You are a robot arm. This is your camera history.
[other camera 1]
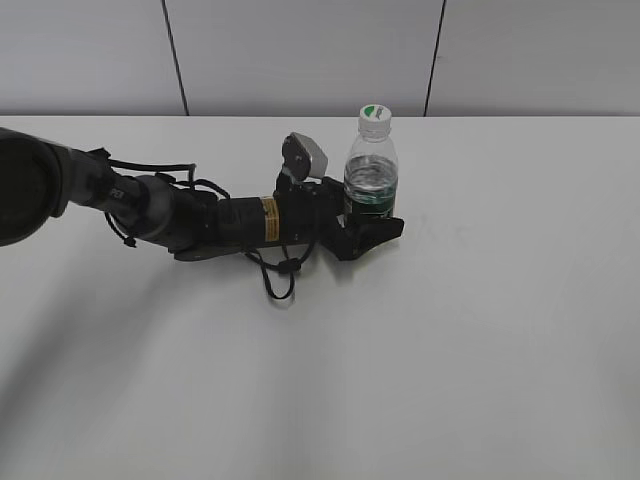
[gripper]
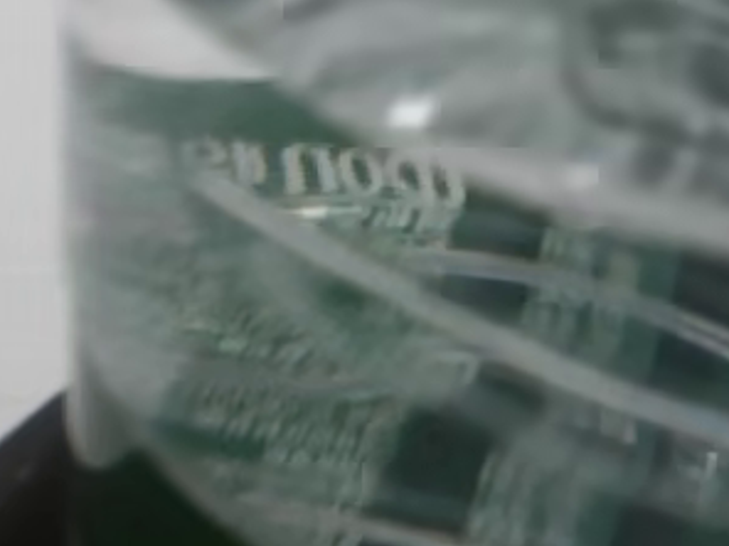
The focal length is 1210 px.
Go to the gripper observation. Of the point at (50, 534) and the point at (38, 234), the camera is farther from the point at (38, 234).
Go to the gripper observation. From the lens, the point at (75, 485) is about 0.10 m away.
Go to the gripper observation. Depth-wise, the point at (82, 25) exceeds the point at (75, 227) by 0.06 m.
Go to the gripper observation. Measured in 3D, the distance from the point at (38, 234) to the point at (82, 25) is 0.08 m.
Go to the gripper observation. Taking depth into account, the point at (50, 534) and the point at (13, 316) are 0.09 m apart.
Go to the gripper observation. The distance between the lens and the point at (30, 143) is 0.22 m.
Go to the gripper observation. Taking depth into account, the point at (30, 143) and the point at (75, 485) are 0.13 m apart.
